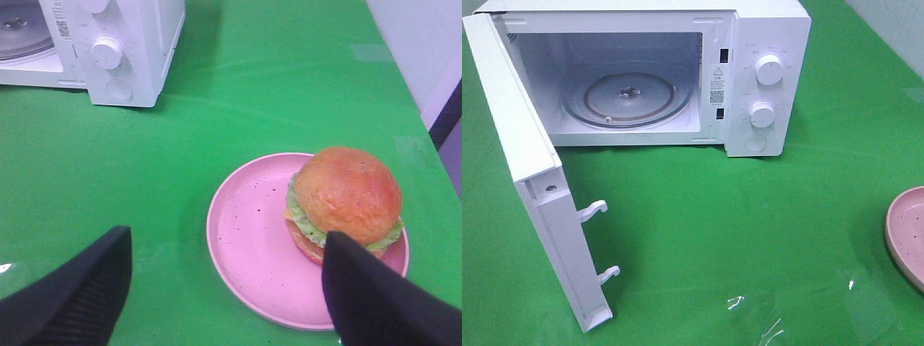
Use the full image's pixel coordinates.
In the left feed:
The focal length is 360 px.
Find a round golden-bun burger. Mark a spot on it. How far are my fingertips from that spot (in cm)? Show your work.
Where the fingertips would meet: at (232, 253), depth ≈ 12.0 cm
Round golden-bun burger: at (345, 203), depth ≈ 32.4 cm
Forward = object depth - fingertip depth = 32.4 - 12.0 = 20.4 cm
Right of the fingertips ≈ 10.2 cm
Down from the fingertips ≈ 0.9 cm
Straight-line distance = √(forward² + right² + down²) = √(20.4² + 10.2² + 0.9²) = 22.8 cm
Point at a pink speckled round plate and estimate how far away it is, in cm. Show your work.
Position in the image: (259, 252)
Edge pixels: (254, 160), (275, 321)
Apparent size = √((275 - 254)² + (321 - 160)²) = 162 px
Physical size ≈ 18.7 cm
Depth = focal length × physical size / apparent size = 360 × 18.7 / 162 = 41.6 cm
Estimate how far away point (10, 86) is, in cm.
57.0
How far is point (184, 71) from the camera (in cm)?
61.1
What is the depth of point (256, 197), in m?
0.440
